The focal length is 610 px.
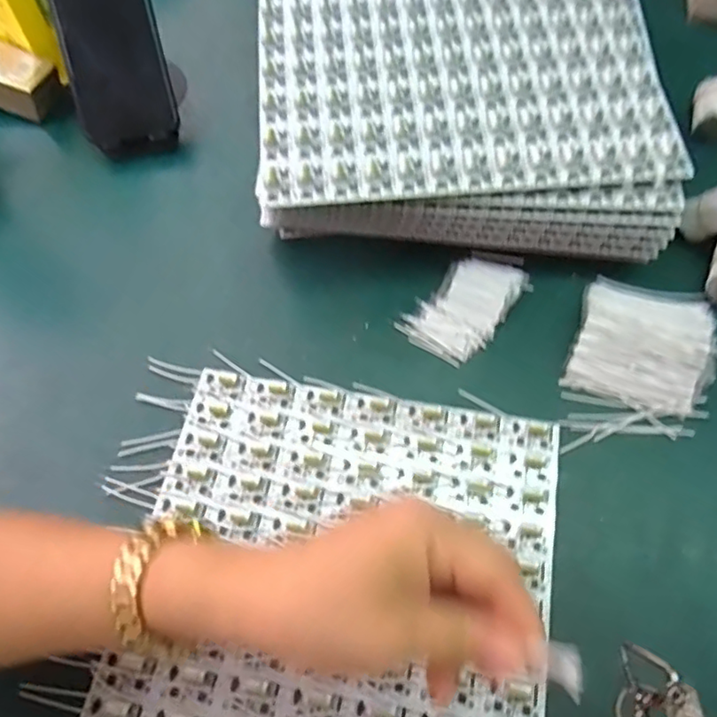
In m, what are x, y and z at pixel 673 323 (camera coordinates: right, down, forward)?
(0.218, -0.024, 0.408)

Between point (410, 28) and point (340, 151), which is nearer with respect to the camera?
point (340, 151)

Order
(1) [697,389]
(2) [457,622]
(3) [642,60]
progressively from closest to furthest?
(2) [457,622] < (1) [697,389] < (3) [642,60]

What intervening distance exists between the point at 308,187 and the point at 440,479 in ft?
0.686

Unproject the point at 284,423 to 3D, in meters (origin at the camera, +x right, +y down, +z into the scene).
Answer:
(-0.049, 0.043, 0.403)

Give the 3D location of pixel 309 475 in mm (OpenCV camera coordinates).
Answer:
(-30, 75, 384)

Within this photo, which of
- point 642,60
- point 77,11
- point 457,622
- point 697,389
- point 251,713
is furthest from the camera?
point 77,11

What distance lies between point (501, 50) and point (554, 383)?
0.853 feet

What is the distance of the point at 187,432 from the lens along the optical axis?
1.316 feet

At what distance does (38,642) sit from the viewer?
26.9cm

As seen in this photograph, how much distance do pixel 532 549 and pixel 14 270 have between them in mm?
450

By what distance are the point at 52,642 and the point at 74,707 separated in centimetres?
8.4

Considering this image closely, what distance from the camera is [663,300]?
43.6cm

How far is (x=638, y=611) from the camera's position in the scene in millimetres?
334

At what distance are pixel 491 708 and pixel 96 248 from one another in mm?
443

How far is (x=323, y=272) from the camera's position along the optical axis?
471 mm

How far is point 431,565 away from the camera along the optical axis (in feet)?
0.724

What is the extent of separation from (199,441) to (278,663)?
14.6cm

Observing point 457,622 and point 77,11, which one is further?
point 77,11

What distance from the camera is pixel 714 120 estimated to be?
51.0 cm

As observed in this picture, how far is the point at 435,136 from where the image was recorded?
1.404 feet

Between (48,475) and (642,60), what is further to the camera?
(642,60)

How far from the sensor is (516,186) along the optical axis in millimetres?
410
